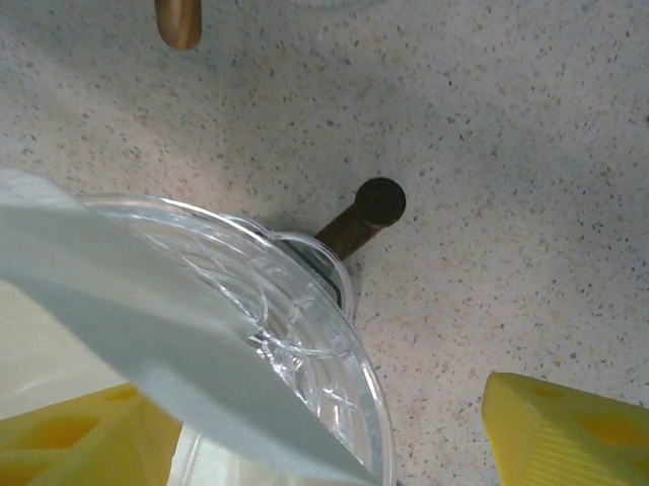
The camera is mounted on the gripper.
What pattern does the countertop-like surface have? It is pale with small dark and brownish speckles scattered all over it.
Quick sanity check: is the wooden handle at pixel x=363, y=215 closer than 0.041 m to the end effector tips? Yes or no? No.
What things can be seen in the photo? In view are a clear round container with ridges, a thin white sheet, brown rod-like pieces, two yellow gripper fingers and a pale surface.
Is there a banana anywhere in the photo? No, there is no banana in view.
